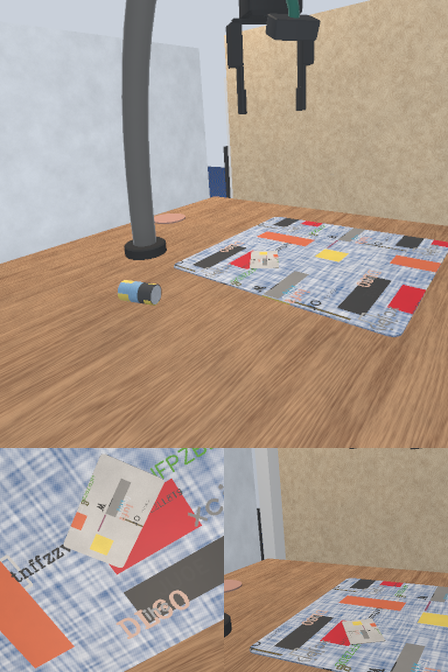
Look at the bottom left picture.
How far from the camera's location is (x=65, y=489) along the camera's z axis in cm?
38.2

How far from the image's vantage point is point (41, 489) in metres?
0.383

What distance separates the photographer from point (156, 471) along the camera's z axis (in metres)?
0.372

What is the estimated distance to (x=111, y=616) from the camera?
43.5 cm

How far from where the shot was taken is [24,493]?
1.263ft
